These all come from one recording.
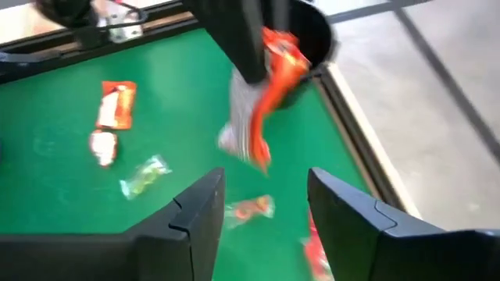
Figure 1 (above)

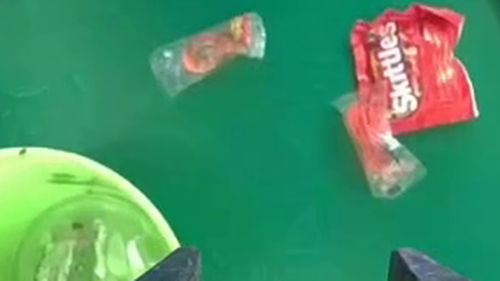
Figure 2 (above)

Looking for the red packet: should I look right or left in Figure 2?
right

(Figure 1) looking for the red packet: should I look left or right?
left

